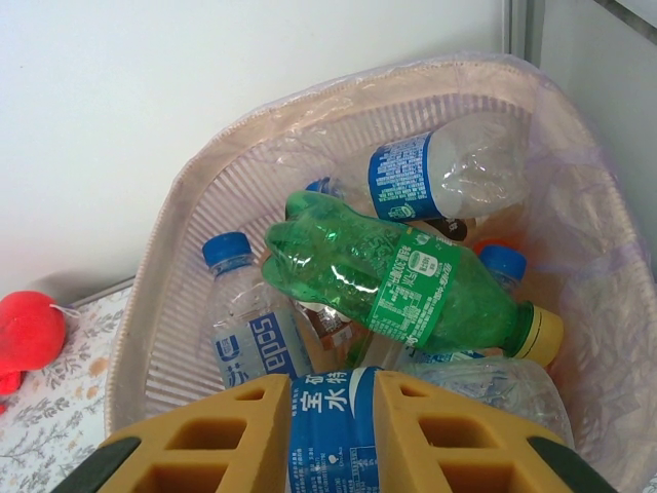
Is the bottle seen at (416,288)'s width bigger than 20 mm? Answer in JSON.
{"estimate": true}
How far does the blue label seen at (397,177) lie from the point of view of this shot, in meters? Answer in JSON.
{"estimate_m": 0.251}
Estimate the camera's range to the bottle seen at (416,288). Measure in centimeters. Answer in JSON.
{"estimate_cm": 19.6}
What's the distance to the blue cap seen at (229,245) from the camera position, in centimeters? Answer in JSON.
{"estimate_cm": 27.6}
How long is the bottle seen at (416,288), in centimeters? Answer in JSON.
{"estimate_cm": 16.0}
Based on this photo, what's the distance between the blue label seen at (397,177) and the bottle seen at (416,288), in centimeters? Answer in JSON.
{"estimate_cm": 8.4}
